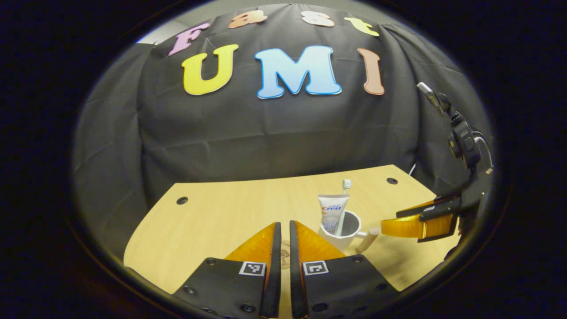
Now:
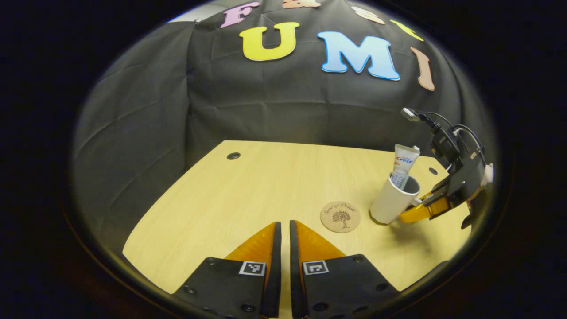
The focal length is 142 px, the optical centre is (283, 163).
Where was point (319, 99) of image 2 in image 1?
[257, 132]
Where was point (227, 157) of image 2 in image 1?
[177, 202]
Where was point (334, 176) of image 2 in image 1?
[274, 213]
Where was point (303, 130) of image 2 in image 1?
[246, 165]
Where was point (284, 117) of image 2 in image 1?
[225, 154]
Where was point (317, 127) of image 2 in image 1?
[260, 160]
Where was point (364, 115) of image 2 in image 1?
[306, 140]
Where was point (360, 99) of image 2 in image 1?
[300, 124]
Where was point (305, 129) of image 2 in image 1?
[248, 163]
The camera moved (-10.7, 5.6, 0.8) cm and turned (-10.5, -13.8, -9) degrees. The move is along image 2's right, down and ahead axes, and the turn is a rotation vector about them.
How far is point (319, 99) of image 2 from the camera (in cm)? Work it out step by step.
Same point in image 1: (257, 132)
Lens distortion: too large to triangulate
Depth by eye ≈ 60.1 cm
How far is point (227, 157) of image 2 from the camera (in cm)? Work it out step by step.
Same point in image 1: (177, 202)
Lens distortion: too large to triangulate
Depth by eye ≈ 58.0 cm
